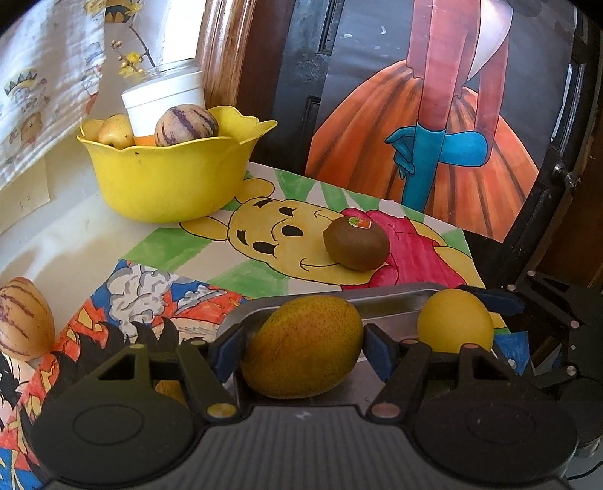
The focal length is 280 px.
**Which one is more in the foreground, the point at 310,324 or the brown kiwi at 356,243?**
The point at 310,324

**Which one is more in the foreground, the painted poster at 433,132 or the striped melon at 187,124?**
The striped melon

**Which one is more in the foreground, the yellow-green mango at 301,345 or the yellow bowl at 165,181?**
The yellow-green mango

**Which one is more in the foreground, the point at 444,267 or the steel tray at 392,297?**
The steel tray at 392,297

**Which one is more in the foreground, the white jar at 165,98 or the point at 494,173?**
The white jar at 165,98

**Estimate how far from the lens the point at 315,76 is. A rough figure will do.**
Approximately 50 centimetres

